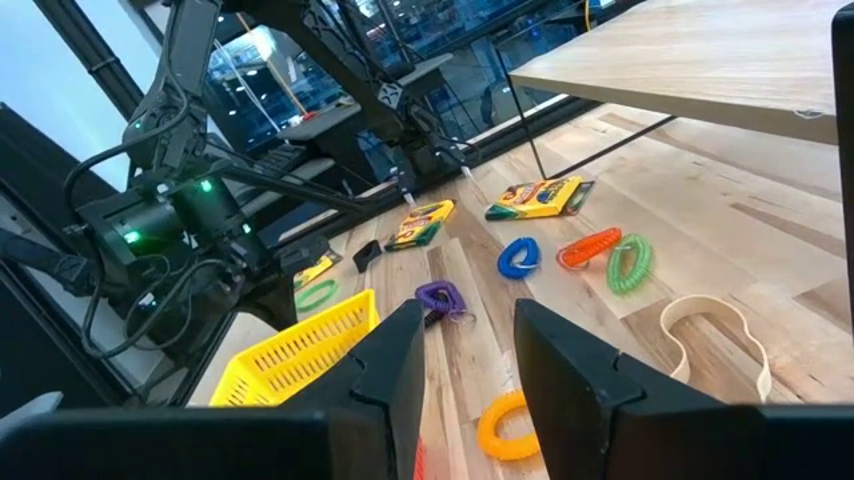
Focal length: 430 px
Estimate the distance from the fingertips to the yellow basket @ column 280, row 366. [centimeters] Leave out the unit.
34.9
Does the end effector have to travel left to line up with the green coil @ column 627, row 282? Answer yes or no.
no
Determine the left-right offset of the orange coil @ column 594, row 244 from the fingertips. [centimeters]
12.4 right
Which side of the fingers is the purple coil @ column 431, row 294 on, and how far over in centimeters?
2.0 left
What's the forward offset of the green coil @ column 627, row 282 from the fingertips along the tool axis in centimeters? Leave out the unit.
19.9
